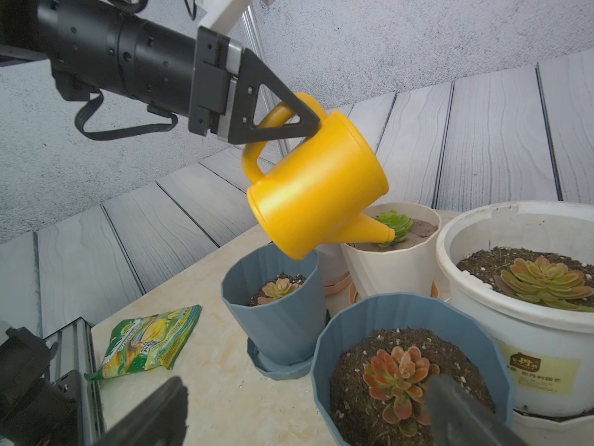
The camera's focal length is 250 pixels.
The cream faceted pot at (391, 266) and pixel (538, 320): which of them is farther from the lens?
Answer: the cream faceted pot at (391, 266)
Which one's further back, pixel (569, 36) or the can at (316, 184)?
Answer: pixel (569, 36)
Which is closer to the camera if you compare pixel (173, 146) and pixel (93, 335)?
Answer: pixel (93, 335)
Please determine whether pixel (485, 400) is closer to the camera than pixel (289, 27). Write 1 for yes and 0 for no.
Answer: 1
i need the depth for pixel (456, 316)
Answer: 19.6 cm
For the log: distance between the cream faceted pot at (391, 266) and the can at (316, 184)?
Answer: 13.7 cm
